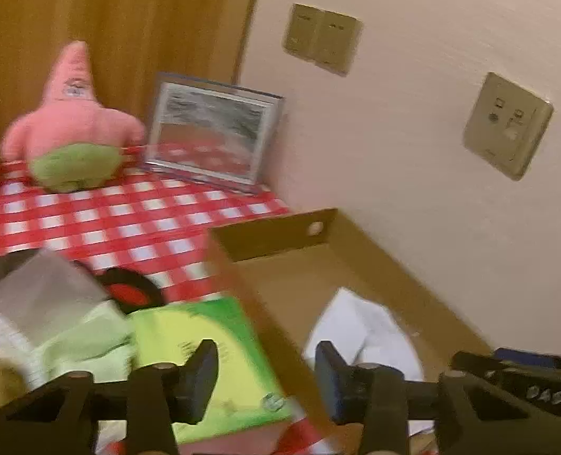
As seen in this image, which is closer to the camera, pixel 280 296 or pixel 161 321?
pixel 161 321

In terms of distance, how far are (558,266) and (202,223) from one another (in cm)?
48.0

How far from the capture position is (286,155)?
2.266ft

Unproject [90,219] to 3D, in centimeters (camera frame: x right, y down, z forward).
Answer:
(-27.7, -1.5, 52.9)

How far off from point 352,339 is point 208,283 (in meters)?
0.189

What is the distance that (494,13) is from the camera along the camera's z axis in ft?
1.114

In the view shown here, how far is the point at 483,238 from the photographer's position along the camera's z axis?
0.401 meters

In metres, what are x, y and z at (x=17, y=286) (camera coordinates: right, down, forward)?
(-0.239, 0.050, 0.297)

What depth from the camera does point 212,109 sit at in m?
0.640

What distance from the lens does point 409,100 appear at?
1.515 feet

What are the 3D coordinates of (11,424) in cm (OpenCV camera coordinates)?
(-5.3, 3.8, 5.7)

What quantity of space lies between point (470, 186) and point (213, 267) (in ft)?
1.047

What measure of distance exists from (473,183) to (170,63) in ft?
1.908

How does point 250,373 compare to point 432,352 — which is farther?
point 432,352

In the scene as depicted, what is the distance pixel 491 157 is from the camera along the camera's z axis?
1.235 ft

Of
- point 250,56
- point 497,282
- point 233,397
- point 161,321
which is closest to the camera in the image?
point 233,397

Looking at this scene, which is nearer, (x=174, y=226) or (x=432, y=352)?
(x=432, y=352)

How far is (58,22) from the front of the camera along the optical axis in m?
0.525

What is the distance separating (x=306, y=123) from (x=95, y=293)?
42.6 cm

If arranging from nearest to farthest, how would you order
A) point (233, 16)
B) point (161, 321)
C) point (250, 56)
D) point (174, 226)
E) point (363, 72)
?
point (161, 321) < point (363, 72) < point (174, 226) < point (233, 16) < point (250, 56)

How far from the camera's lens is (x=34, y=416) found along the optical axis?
0.068 meters

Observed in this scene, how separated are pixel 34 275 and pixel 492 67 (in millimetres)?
518

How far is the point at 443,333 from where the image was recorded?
44.9 centimetres
